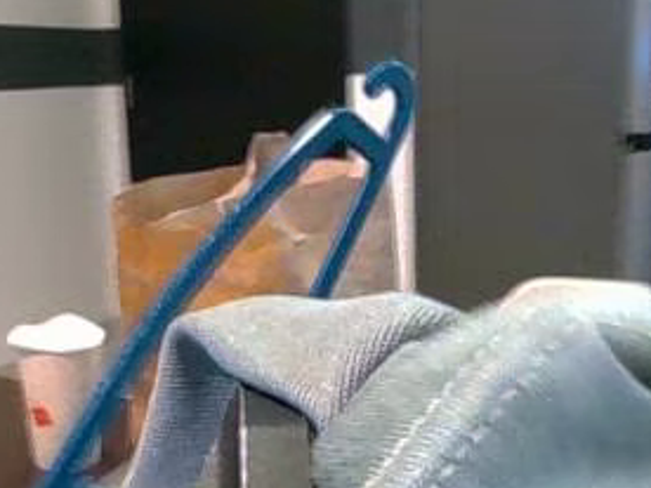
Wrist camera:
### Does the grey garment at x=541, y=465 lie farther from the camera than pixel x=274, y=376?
No.

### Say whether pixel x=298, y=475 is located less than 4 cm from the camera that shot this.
No.

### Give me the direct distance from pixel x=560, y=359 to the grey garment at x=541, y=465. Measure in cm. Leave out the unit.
1.0

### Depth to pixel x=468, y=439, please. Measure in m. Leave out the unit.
0.079

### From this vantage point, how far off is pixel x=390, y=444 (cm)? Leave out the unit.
8.2

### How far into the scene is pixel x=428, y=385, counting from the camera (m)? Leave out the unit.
0.088

